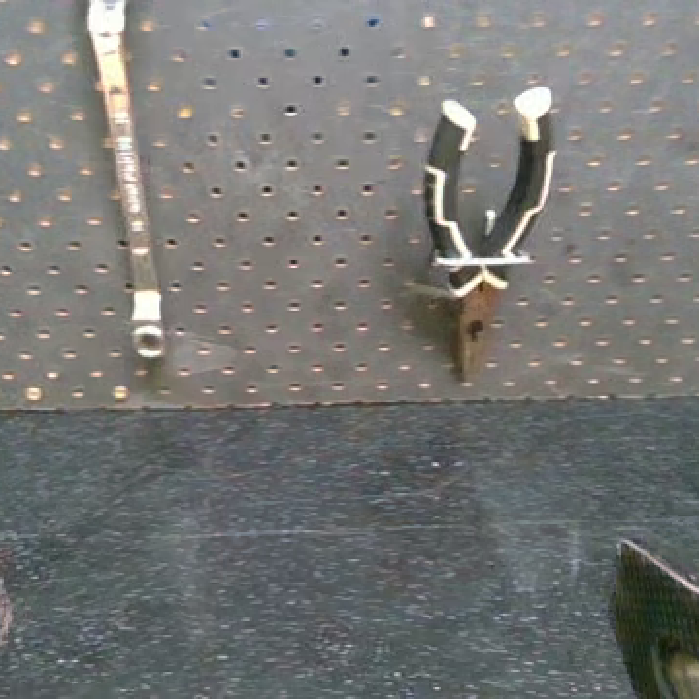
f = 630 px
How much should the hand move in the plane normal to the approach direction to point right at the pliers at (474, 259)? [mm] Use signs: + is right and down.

[75, 24]

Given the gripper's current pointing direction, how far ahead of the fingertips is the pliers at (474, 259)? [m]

0.233

